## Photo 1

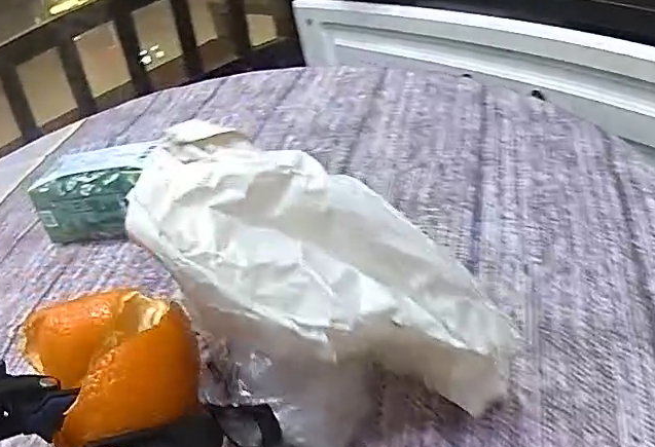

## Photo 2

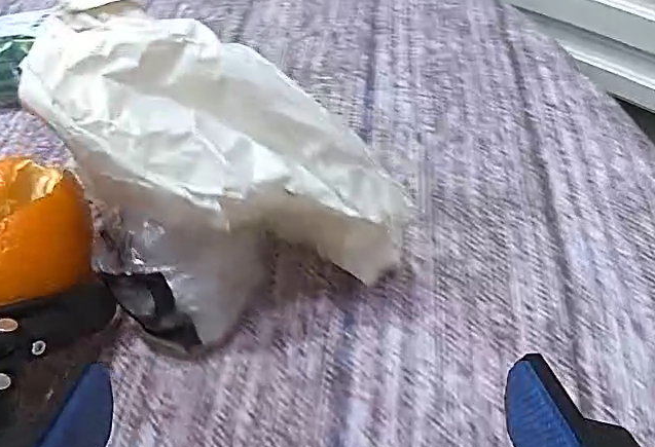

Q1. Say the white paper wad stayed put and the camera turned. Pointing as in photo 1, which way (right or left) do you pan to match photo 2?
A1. right

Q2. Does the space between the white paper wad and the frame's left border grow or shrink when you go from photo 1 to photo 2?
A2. shrink

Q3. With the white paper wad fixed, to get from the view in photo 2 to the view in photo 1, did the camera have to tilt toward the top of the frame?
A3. yes

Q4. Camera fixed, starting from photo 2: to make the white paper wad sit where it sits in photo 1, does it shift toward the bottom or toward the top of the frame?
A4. toward the bottom

